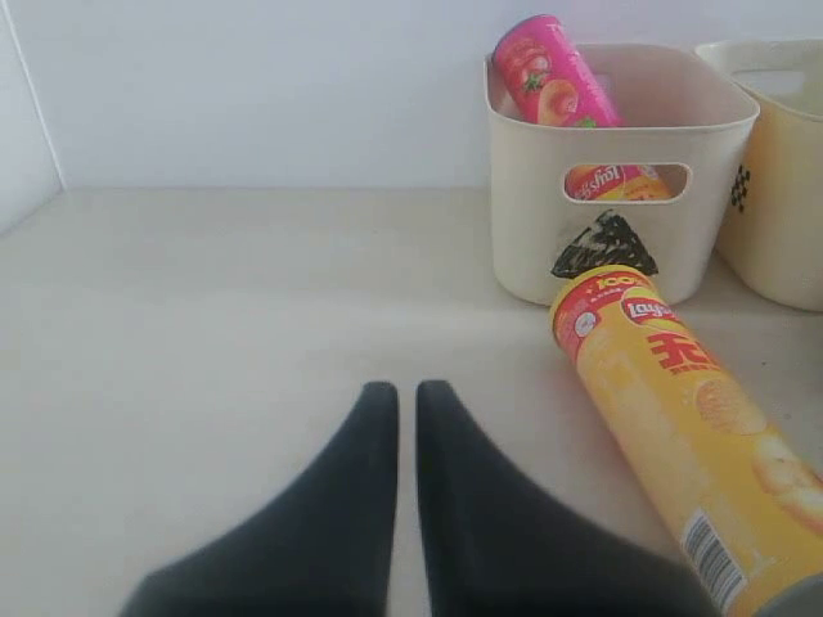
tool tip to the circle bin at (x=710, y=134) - 33.3 cm
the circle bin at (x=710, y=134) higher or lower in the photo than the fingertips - higher
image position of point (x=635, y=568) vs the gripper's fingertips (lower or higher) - lower
